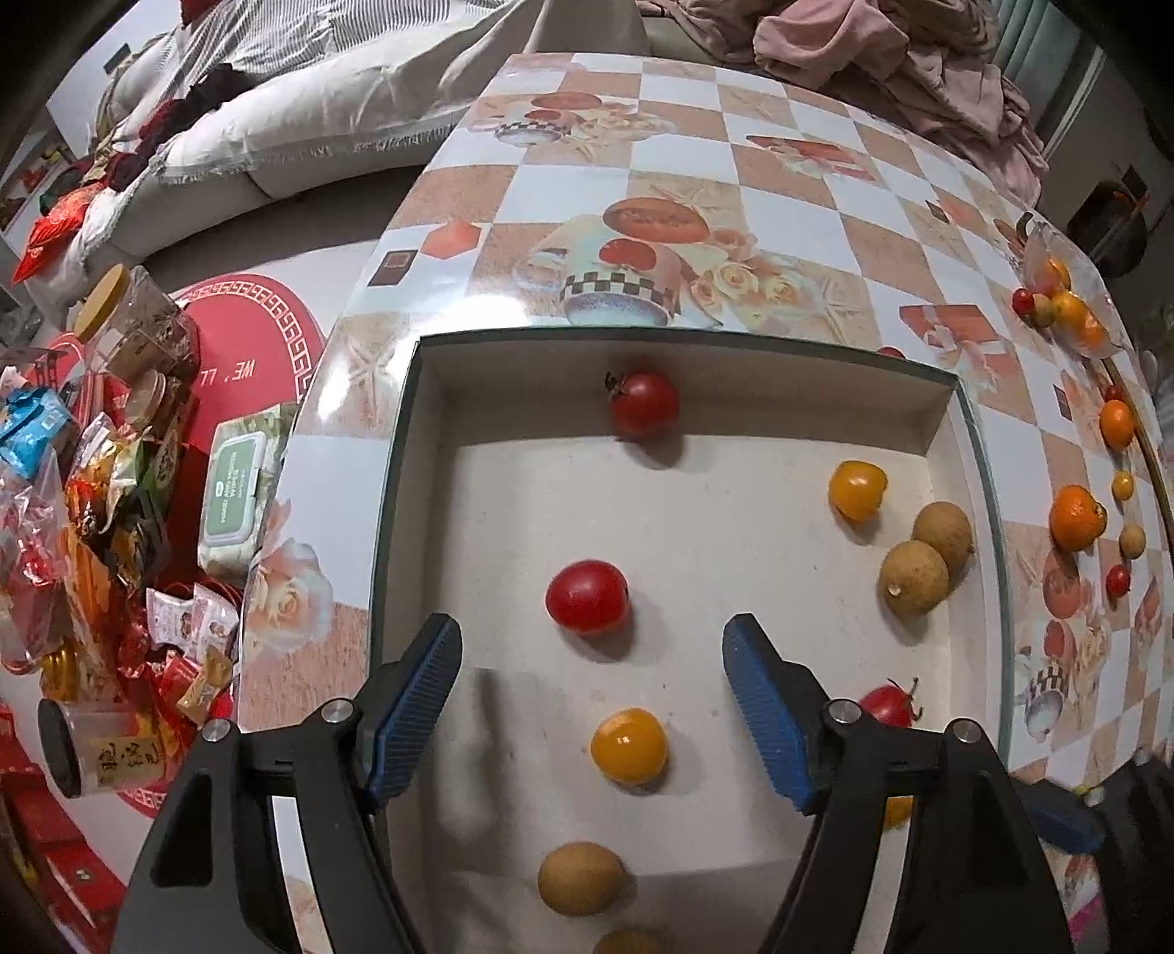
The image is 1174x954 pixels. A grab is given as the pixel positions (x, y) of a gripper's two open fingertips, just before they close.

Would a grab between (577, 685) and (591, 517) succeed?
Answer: Yes

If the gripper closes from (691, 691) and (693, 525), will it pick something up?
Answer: No

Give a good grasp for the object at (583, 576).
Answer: [[511, 607], [660, 593]]

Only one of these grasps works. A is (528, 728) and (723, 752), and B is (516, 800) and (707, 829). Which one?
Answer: A

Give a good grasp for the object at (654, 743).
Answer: [[559, 764], [695, 716]]

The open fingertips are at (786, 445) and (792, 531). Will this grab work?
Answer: No

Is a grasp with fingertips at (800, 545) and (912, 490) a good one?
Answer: No

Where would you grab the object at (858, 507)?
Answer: [[806, 502], [890, 481]]

